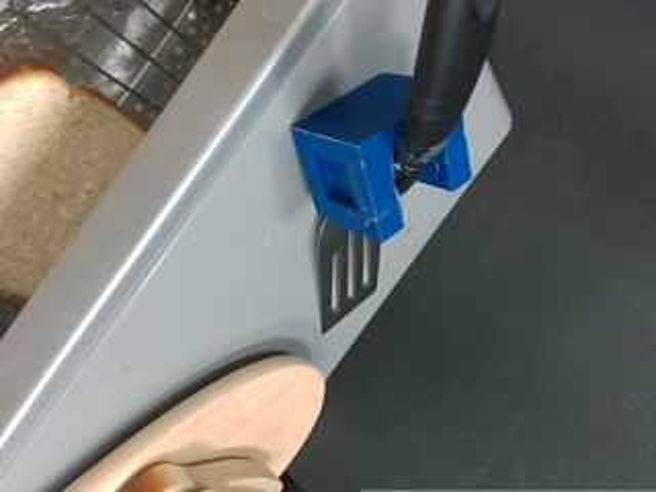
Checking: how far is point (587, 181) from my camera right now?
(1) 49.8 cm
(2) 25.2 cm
(1)
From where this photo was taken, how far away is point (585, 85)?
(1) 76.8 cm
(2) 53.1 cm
(2)
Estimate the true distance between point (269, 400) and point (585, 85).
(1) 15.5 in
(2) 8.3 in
(1)
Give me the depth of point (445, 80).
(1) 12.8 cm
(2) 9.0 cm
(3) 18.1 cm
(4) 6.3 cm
(3)
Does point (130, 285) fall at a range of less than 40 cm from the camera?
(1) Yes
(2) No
(1)
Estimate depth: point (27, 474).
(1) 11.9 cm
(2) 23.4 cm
(2)
